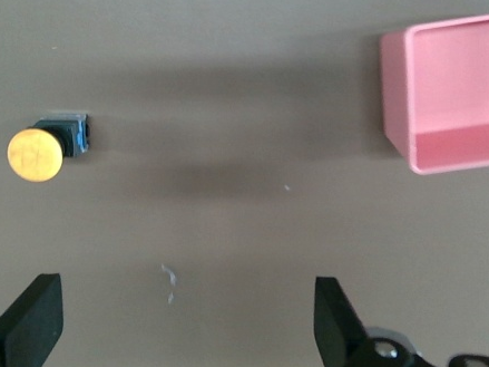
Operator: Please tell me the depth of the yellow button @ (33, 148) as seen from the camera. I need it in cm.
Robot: 30.3 cm
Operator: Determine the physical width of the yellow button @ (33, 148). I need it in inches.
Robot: 1.5 in
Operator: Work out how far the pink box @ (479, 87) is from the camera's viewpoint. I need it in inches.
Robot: 14.7 in
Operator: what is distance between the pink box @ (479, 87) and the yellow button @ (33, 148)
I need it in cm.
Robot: 36.8 cm
